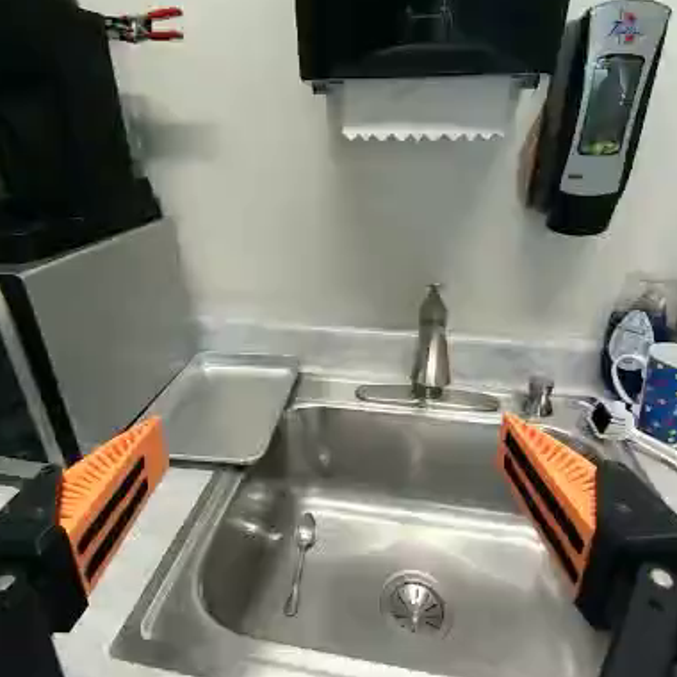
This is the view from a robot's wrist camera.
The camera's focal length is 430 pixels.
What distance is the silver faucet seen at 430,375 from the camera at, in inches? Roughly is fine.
Roughly 21 inches
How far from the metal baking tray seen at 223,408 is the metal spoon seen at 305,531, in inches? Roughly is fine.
Roughly 10 inches
